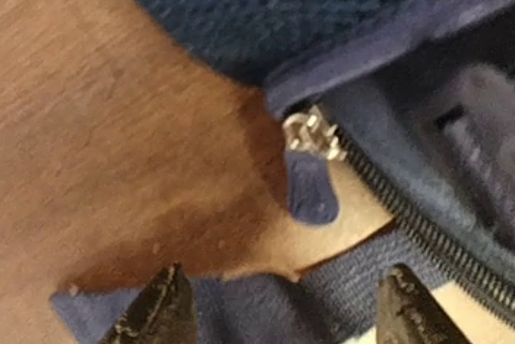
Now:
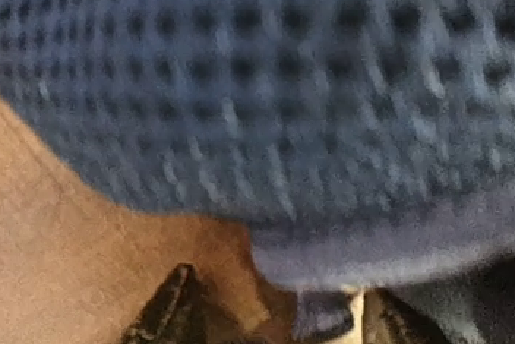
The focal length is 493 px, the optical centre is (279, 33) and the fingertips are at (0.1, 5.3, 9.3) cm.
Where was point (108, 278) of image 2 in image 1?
[145, 152]
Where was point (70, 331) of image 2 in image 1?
[106, 200]
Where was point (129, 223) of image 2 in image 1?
[170, 105]
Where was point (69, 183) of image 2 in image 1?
[125, 67]
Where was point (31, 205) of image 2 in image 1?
[90, 87]
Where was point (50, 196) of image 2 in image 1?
[108, 80]
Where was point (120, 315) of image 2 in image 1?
[152, 186]
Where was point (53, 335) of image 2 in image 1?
[90, 204]
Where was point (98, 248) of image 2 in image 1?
[141, 124]
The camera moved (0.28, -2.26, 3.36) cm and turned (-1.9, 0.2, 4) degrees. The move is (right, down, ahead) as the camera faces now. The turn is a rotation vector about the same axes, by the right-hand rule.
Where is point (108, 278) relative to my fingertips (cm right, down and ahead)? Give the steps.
Match in image 1: (145, 152)
Lens distortion: too large to triangulate
Estimated depth ≈ 9.2 cm
Right of the camera ≈ -3.7 cm
Down from the camera ≈ 5.2 cm
From the fingertips = (right, down, depth) − fingertips = (-3.7, 5.2, 9.2) − (0.1, 5.3, 9.3) = (-3.8, -0.1, -0.1) cm
Would the fingertips close on that exact spot? maybe
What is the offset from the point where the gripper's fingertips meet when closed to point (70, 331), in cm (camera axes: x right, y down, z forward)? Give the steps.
Match in image 1: (106, 200)
Lens distortion: too large to triangulate
Estimated depth ≈ 9.0 cm
Right of the camera ≈ -4.7 cm
Down from the camera ≈ 6.7 cm
From the fingertips = (right, down, depth) − fingertips = (-4.7, 6.7, 9.0) − (0.1, 5.3, 9.3) = (-4.8, 1.4, -0.3) cm
Would the fingertips close on that exact spot? maybe
